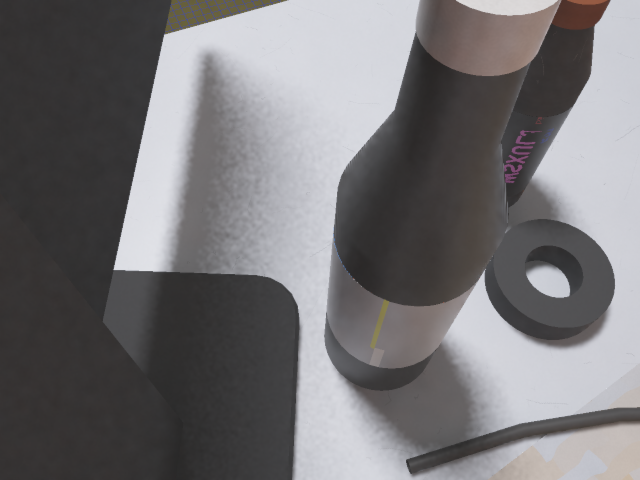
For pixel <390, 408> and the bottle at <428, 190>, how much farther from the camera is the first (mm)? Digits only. 139
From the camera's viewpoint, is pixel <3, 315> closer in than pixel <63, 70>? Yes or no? Yes
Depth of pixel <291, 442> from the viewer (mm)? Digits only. 294
